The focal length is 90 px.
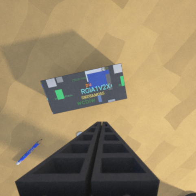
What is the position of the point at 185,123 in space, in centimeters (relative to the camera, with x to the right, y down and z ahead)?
(25.4, 7.4, 23.2)

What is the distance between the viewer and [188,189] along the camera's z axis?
0.282 meters

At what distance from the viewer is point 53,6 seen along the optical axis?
0.210m

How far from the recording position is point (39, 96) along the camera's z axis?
259 mm

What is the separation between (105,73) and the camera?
175 mm

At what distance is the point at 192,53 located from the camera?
0.193 metres

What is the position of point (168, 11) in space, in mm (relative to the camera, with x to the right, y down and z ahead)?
(157, -190, 183)

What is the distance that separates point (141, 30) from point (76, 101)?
0.702 ft

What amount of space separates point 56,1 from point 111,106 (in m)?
0.257

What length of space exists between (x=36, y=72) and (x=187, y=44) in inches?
14.43

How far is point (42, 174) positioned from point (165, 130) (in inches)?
11.92

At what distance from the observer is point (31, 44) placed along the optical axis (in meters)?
0.233

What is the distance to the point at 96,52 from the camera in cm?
22.0

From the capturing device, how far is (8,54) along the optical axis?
0.244m

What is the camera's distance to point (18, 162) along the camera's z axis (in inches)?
11.91

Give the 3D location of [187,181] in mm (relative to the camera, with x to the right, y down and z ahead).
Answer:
(310, 287, 275)
